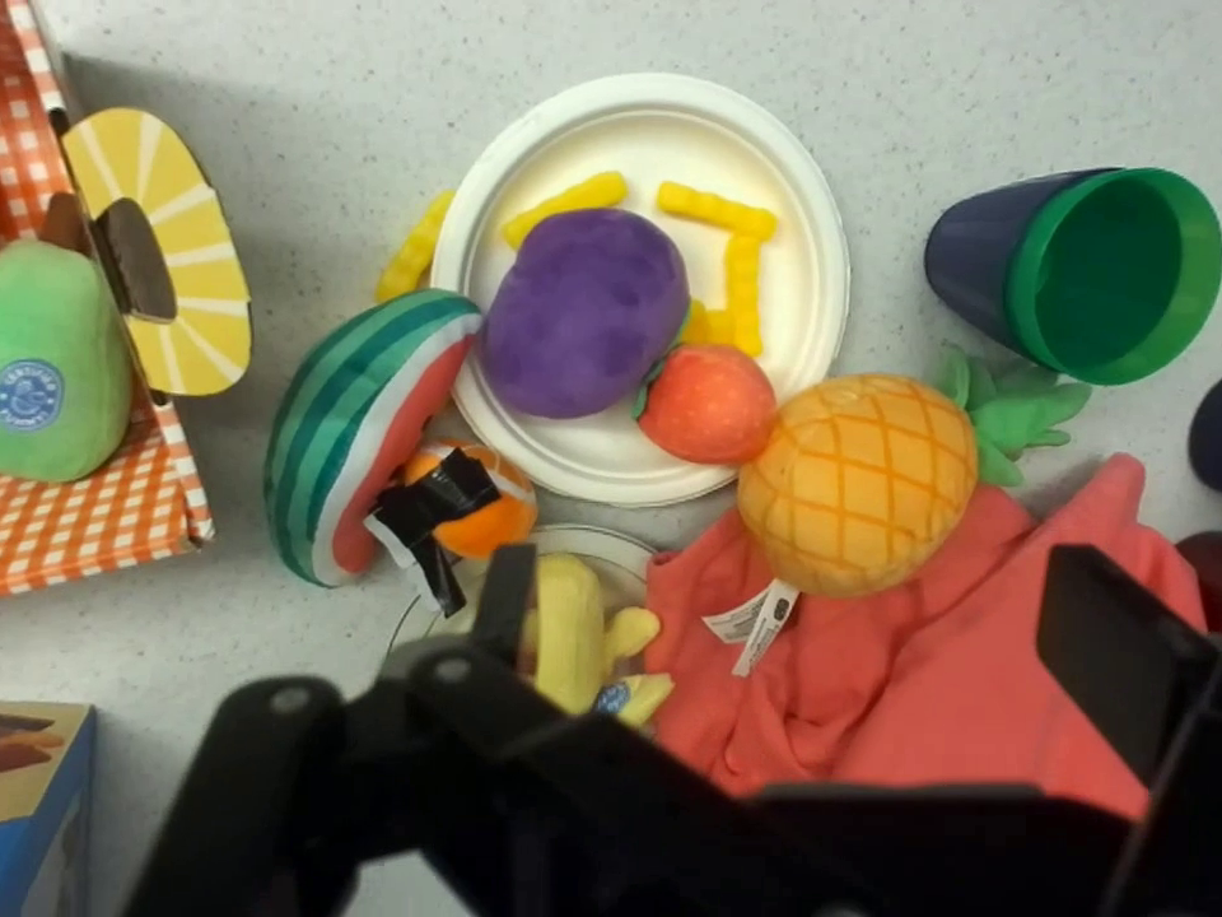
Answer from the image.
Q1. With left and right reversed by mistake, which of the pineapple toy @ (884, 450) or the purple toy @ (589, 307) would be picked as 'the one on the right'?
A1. the purple toy

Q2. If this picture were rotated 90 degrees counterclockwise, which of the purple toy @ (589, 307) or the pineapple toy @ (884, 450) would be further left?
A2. the purple toy

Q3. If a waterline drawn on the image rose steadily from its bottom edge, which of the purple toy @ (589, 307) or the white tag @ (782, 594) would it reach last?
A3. the purple toy

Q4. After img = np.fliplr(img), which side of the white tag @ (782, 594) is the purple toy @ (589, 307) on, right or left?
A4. right

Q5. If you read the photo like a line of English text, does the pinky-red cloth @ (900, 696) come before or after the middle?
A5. after

